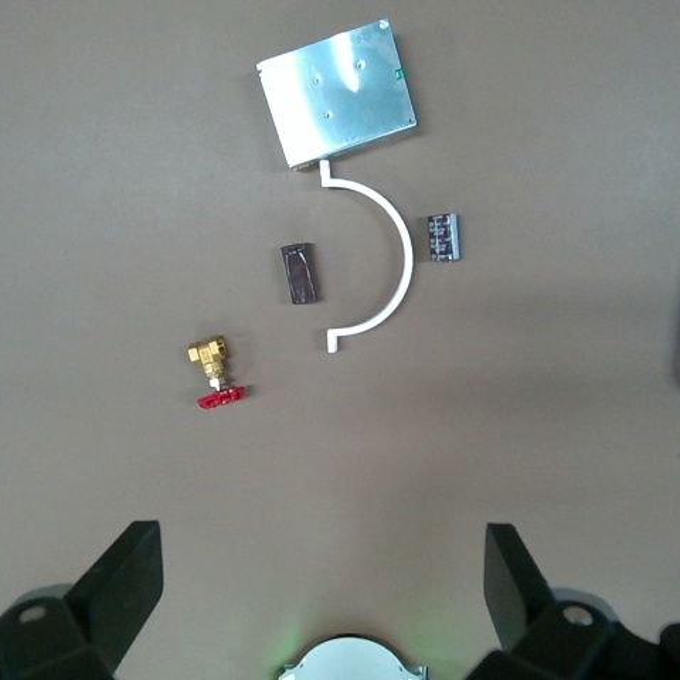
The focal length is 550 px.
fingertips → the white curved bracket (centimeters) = 44.8
